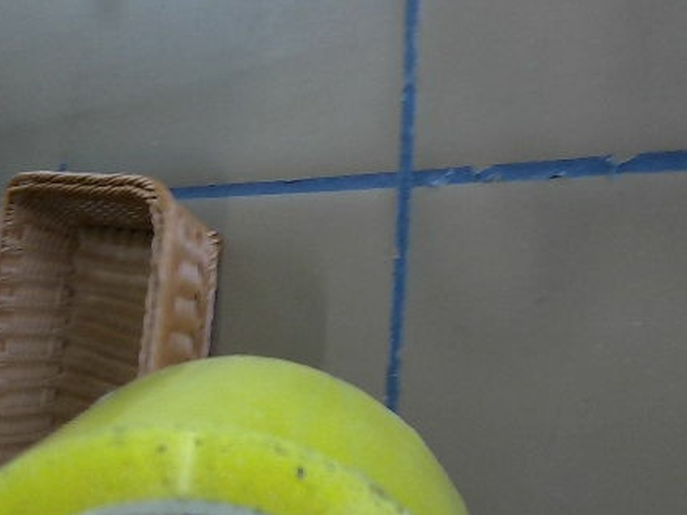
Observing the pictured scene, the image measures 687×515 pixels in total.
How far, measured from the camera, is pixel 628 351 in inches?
14.92

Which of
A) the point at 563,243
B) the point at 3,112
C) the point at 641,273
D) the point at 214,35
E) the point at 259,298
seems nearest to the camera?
the point at 641,273

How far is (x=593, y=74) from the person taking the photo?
1.334ft

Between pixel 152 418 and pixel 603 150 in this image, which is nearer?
pixel 152 418

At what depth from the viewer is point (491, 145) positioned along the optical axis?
44.6 cm

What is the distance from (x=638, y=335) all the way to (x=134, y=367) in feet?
1.264

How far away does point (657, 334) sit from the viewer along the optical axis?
367 mm

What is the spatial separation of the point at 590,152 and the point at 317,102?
0.204 metres

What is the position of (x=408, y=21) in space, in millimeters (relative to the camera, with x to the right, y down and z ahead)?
(43, -156, 482)

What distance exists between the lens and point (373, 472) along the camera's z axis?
11.3cm

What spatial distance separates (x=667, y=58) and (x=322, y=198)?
236 mm

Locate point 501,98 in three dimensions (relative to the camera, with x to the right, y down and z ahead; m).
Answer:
(0.097, -0.098, 0.447)

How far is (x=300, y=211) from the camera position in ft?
1.705

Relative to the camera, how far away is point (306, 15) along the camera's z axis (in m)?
0.535

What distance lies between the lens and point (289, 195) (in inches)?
20.79

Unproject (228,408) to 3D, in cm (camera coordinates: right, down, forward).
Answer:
(-1.8, 2.4, 11.7)

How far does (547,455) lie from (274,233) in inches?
9.52

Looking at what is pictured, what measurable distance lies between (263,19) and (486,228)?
0.816 feet

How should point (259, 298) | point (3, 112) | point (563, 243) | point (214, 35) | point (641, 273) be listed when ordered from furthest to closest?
point (3, 112)
point (214, 35)
point (259, 298)
point (563, 243)
point (641, 273)

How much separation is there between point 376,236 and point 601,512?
210 mm

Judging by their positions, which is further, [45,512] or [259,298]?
[259,298]

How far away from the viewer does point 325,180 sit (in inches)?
20.05

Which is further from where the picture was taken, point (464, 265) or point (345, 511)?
point (464, 265)
